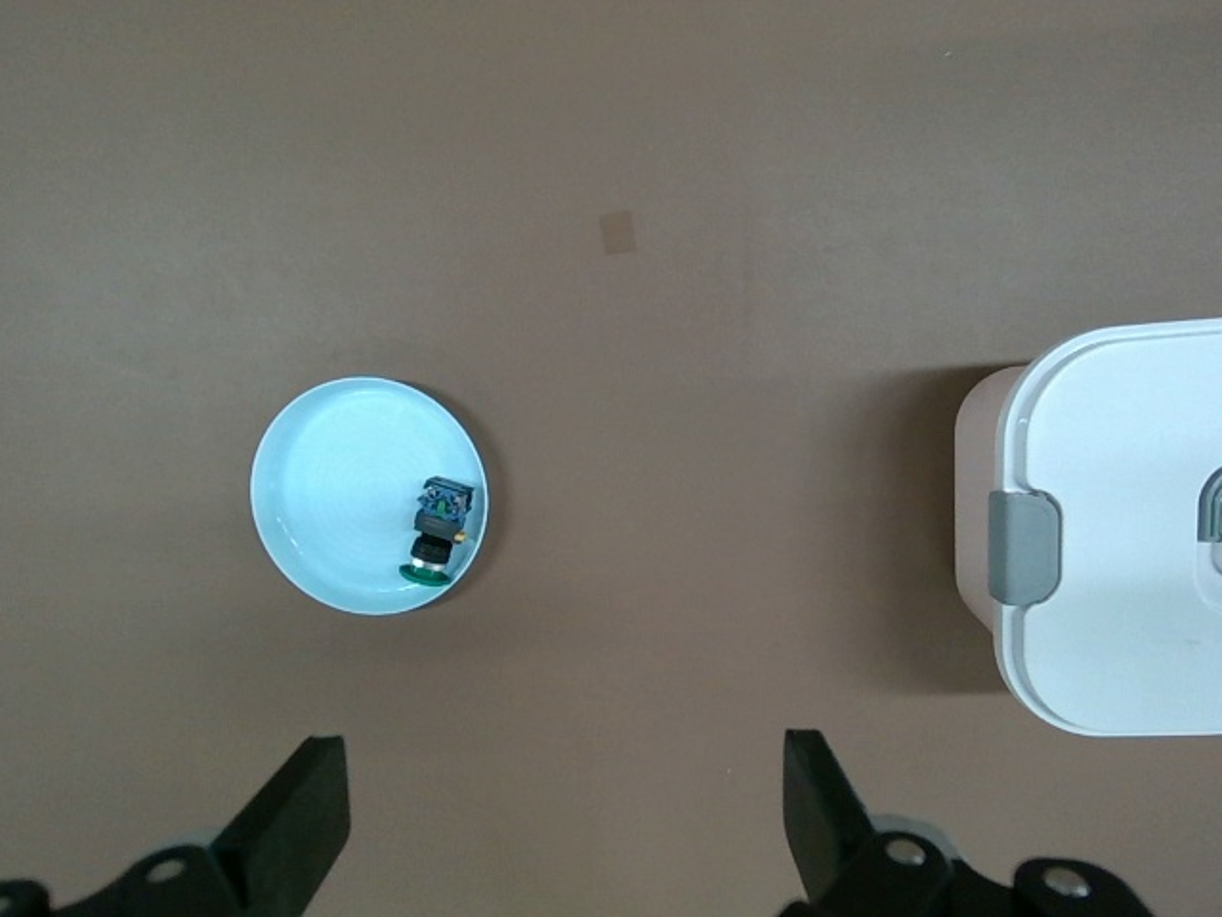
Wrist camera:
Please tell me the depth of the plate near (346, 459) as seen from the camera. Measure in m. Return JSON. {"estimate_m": 0.577}
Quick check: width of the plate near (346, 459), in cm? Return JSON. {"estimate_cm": 18.2}
